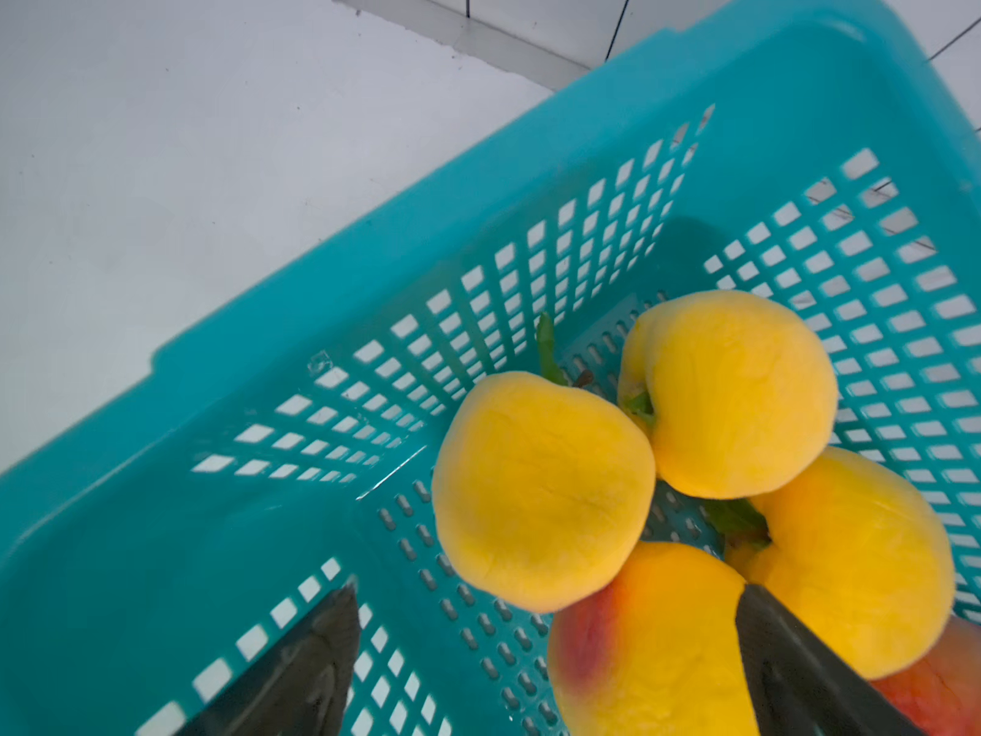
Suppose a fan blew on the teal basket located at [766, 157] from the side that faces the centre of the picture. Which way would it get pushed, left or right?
right
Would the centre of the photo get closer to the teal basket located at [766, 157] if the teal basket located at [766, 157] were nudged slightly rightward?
no
